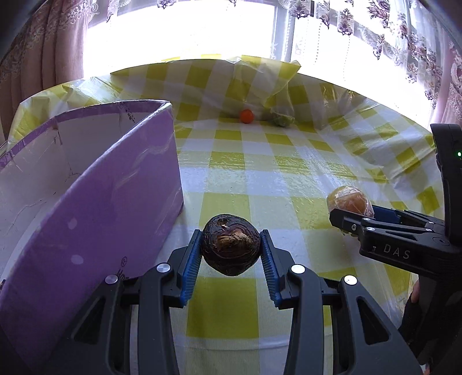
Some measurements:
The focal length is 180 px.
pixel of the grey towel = not in the image
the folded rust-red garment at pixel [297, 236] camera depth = no folded rust-red garment in this image
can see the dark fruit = yes
